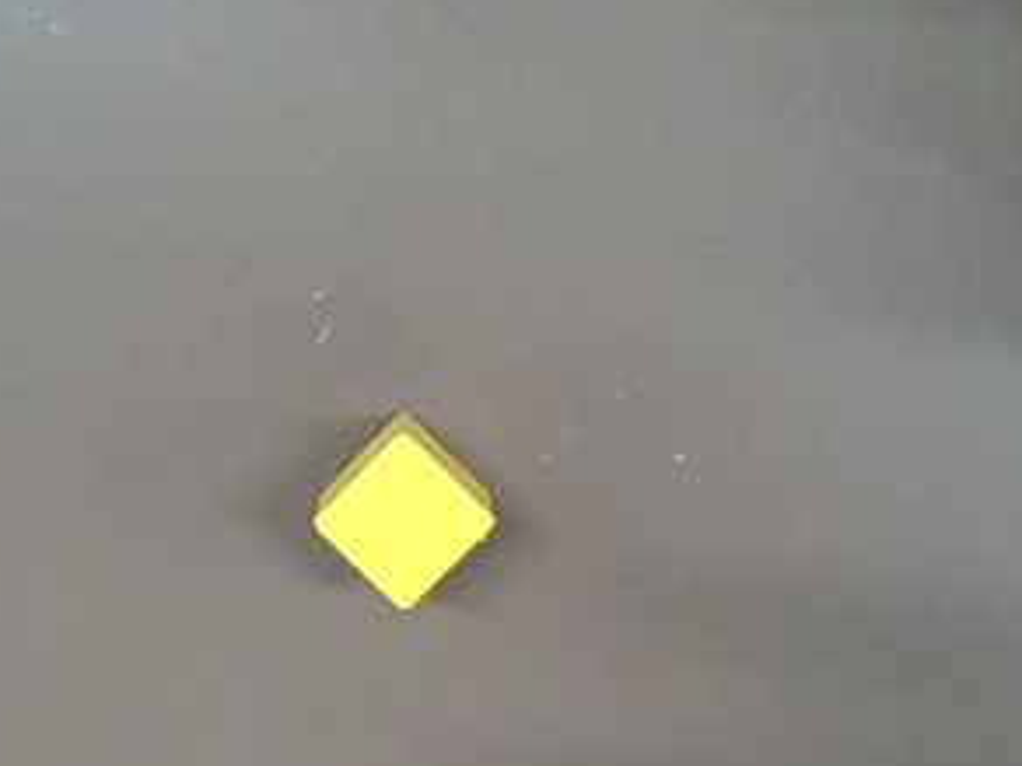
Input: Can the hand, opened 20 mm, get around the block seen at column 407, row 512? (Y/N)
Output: N
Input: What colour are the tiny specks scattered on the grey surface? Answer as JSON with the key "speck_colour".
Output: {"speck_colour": "white"}
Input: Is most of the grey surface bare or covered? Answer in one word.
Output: Bare
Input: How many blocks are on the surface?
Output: There is one block on the surface.
